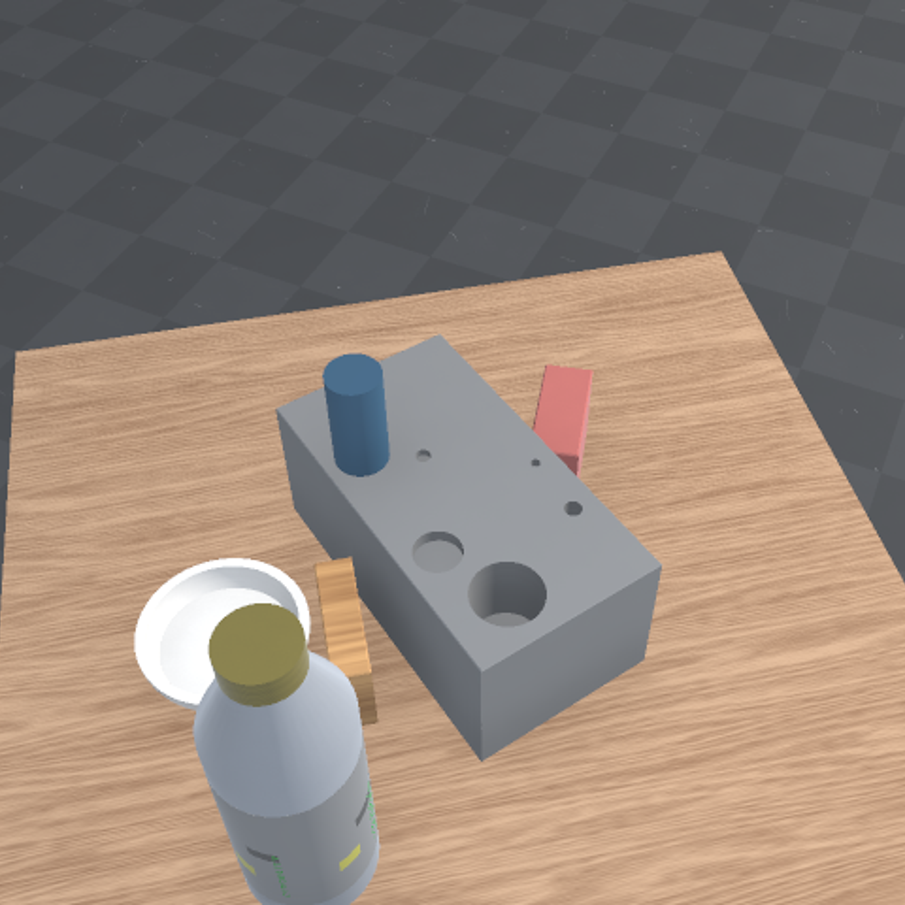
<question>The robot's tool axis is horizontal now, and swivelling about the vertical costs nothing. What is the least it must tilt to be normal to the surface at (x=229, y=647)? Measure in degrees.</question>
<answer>about 90 degrees</answer>
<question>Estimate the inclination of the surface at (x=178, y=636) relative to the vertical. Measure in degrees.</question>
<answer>about 90 degrees</answer>
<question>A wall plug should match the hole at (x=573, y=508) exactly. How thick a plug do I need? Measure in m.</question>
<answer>about 0.008 meters</answer>
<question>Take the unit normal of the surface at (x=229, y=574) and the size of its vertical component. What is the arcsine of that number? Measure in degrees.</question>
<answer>about 18 degrees</answer>
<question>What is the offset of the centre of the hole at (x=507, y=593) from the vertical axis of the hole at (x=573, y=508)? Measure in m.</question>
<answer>about 0.053 meters</answer>
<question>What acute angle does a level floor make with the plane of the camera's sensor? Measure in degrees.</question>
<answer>about 42 degrees</answer>
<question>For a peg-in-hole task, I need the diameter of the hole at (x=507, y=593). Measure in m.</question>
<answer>about 0.032 meters</answer>
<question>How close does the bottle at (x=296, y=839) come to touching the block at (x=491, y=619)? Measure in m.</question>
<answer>about 0.052 meters</answer>
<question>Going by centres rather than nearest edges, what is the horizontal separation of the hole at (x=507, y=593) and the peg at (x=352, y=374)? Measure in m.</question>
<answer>about 0.099 meters</answer>
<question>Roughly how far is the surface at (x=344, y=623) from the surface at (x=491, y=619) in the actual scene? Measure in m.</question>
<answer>about 0.064 meters</answer>
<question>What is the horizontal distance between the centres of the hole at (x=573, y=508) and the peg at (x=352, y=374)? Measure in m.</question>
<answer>about 0.098 meters</answer>
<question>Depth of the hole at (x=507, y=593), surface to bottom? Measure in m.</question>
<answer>about 0.038 meters</answer>
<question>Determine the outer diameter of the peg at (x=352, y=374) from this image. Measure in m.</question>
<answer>about 0.025 meters</answer>
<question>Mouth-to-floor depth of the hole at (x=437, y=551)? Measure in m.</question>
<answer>about 0.007 meters</answer>
